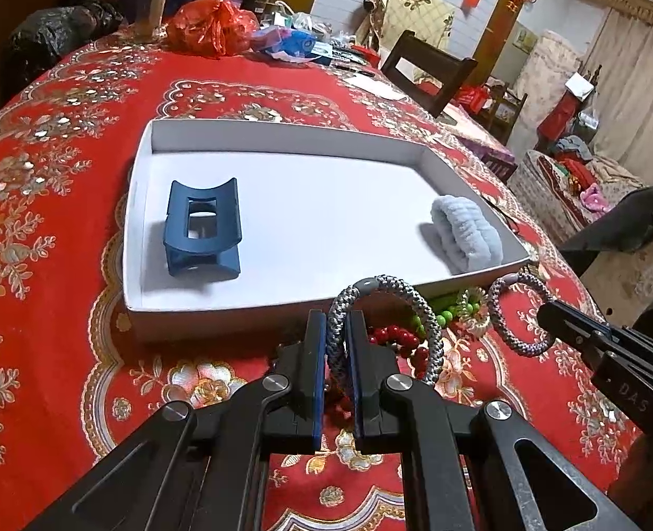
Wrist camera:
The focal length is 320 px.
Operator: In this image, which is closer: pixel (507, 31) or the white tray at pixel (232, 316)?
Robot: That's the white tray at pixel (232, 316).
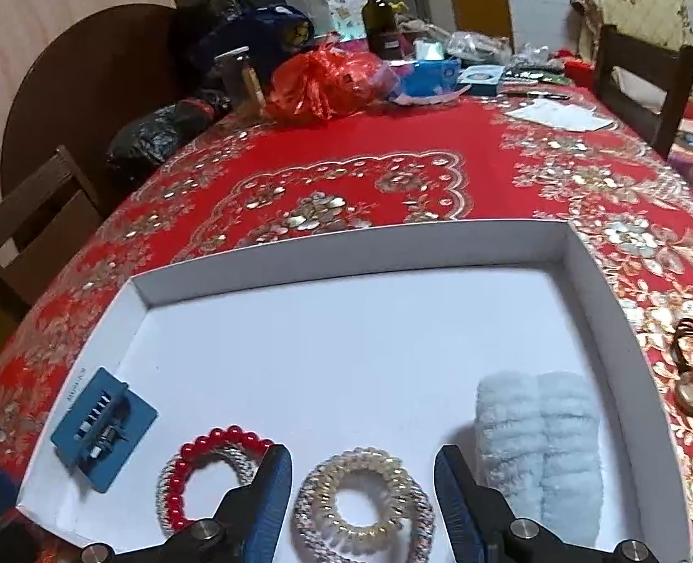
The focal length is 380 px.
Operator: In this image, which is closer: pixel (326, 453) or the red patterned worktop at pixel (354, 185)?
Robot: That's pixel (326, 453).
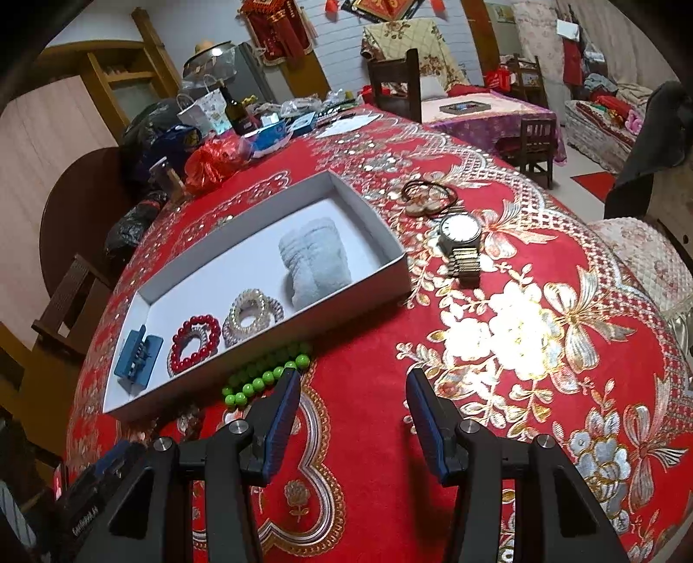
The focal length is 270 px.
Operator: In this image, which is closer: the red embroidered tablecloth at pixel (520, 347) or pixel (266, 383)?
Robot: That's the red embroidered tablecloth at pixel (520, 347).
